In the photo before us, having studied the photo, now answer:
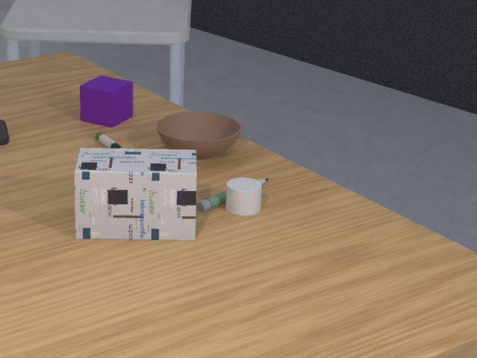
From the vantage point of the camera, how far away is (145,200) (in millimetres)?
1260

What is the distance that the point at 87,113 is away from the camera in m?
1.58

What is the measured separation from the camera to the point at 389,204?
3187 mm

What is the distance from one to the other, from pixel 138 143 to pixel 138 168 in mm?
272

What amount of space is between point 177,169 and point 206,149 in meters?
0.20

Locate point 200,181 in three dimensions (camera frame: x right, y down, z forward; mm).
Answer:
(-43, 3, 1424)

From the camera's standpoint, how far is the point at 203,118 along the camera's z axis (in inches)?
60.67

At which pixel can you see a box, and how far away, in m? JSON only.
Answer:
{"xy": [136, 194], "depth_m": 1.257}

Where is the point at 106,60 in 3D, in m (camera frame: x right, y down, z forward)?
(-0.442, -0.400, 4.236)

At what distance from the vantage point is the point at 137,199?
1259mm

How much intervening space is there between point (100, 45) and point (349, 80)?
0.90 m

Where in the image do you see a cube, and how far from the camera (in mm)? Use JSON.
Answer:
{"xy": [106, 101], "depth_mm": 1565}

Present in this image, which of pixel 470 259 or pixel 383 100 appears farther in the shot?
pixel 383 100

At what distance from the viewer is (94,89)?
5.141ft

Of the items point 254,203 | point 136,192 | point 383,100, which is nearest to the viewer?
point 136,192

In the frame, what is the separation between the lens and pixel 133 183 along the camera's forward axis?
125.2 centimetres

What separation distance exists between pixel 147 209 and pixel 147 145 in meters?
0.27

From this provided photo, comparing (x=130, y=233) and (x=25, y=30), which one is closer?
(x=130, y=233)

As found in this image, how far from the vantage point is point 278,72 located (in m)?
4.17
